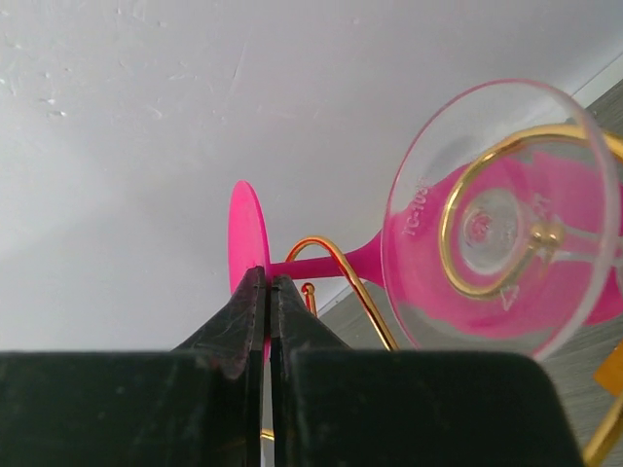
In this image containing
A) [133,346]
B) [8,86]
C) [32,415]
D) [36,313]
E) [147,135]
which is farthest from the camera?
[133,346]

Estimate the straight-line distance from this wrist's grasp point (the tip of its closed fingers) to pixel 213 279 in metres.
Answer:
0.522

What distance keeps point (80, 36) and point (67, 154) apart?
12.9 cm

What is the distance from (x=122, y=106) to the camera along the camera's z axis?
1.165ft

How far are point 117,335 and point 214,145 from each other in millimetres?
509

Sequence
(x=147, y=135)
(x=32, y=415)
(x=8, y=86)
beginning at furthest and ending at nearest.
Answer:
(x=147, y=135)
(x=8, y=86)
(x=32, y=415)

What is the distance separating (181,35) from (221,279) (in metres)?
0.405

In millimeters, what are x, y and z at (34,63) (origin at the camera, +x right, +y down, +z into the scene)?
(-214, -132, 307)

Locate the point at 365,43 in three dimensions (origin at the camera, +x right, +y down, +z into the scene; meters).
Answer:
(0.044, -0.160, 0.357)

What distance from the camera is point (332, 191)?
515mm

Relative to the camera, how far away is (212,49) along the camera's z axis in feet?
1.084

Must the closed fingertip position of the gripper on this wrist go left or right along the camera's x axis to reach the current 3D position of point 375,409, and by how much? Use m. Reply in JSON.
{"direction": "right", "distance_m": 0.020}

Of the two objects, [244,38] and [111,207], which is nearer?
[244,38]

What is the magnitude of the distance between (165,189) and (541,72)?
39.9 centimetres

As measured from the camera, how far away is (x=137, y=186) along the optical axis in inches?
17.43

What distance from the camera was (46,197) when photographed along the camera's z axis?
16.85 inches

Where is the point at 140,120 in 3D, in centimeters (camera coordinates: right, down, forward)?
(-15.6, -10.3, 37.1)

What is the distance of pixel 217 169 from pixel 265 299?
352 millimetres

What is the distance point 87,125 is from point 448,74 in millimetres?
335

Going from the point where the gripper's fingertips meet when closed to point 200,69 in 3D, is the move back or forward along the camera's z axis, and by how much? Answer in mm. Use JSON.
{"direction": "forward", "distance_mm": 193}

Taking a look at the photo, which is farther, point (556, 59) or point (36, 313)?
point (36, 313)

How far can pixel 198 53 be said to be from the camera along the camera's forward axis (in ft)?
1.085

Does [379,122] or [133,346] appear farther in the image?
[133,346]

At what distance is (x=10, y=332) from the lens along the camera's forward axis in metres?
0.664

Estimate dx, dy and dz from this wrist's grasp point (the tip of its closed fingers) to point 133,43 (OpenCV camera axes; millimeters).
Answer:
(-121, -163, 162)

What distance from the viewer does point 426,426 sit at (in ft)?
0.106

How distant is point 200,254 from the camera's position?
1.906 ft
